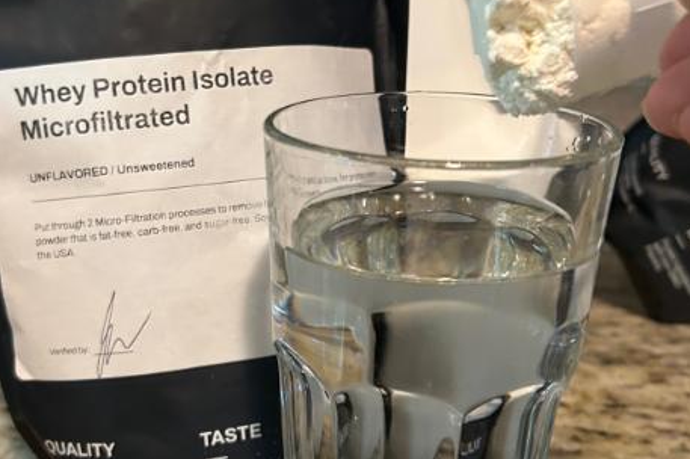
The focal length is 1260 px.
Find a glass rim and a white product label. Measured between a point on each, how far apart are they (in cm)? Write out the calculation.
Glass rim: at (450, 163), depth ≈ 29.0 cm
White product label: at (141, 203), depth ≈ 34.9 cm
Difference across the image ≈ 7.7 cm
Depth difference = 34.9 − 29.0 = 5.9 cm
Straight-line distance = √(difference across the image² + depth difference²) = √(7.7² + 5.9²) = 9.7 cm
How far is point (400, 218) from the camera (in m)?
0.323
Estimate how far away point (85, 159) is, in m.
0.344
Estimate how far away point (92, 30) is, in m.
0.341
